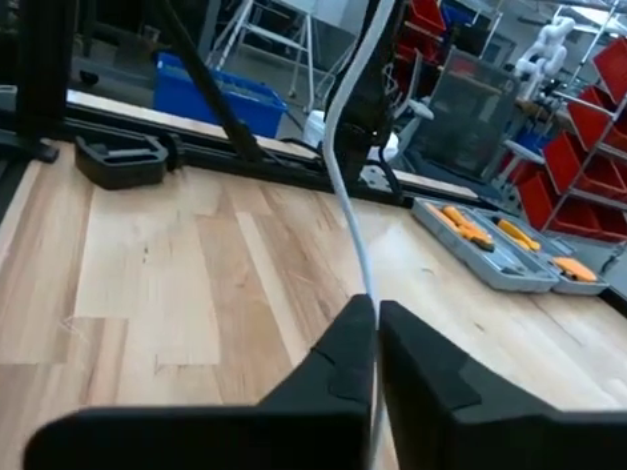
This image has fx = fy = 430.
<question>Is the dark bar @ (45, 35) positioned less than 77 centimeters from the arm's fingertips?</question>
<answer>Yes</answer>
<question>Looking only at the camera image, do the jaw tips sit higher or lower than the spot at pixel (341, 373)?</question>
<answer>Higher</answer>
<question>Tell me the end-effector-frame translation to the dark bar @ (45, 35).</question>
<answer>Left by 27.5 centimeters / up by 9.5 centimeters / forward by 33.2 centimeters</answer>
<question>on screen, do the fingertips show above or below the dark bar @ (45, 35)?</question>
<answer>Below</answer>
